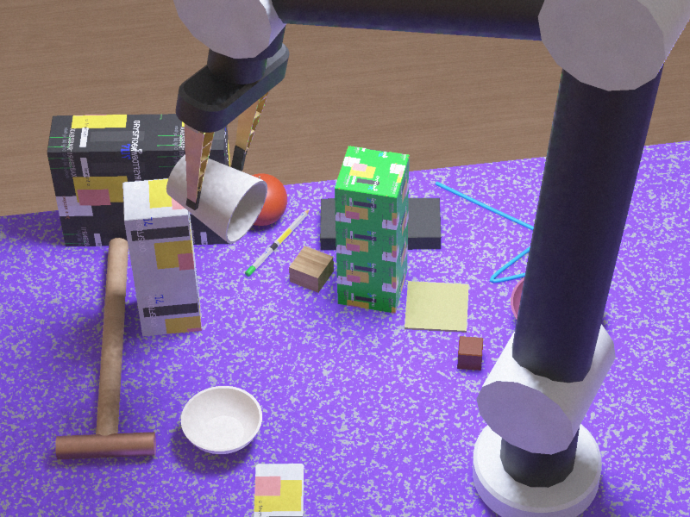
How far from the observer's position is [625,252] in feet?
7.080

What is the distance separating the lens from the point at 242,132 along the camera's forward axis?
1.841 meters

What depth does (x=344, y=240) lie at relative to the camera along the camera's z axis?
2.019m

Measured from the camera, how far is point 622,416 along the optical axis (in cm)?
198.7

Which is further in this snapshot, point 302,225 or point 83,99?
point 83,99

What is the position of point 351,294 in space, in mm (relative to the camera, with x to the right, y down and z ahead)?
(8, 43, 2087)

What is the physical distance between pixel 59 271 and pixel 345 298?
0.360 m

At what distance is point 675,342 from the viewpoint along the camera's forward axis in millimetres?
2059

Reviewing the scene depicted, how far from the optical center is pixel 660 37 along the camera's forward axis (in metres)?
1.345

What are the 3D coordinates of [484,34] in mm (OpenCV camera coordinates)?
(120, -192, 1488)

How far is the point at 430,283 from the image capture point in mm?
2123

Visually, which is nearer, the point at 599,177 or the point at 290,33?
the point at 599,177

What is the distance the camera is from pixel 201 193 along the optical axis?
71.85 inches

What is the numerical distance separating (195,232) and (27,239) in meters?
0.217

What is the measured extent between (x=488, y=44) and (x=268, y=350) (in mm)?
1553

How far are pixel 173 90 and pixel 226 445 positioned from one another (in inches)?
60.57

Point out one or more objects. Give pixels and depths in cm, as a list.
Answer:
- block (470,352): 201.7 cm
- bowl (222,420): 198.7 cm

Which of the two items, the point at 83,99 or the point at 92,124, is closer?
the point at 92,124
